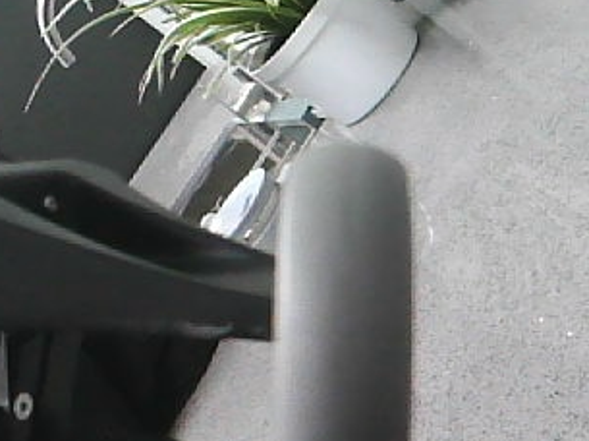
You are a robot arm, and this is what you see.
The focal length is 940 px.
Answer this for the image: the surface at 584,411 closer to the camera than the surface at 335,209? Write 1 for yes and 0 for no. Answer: 0
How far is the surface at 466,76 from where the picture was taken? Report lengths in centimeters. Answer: 94.2 centimeters or so.
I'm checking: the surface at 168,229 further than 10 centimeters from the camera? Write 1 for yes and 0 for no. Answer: 1
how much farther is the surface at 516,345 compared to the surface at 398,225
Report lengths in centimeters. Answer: Depth difference is 49.8 centimeters.
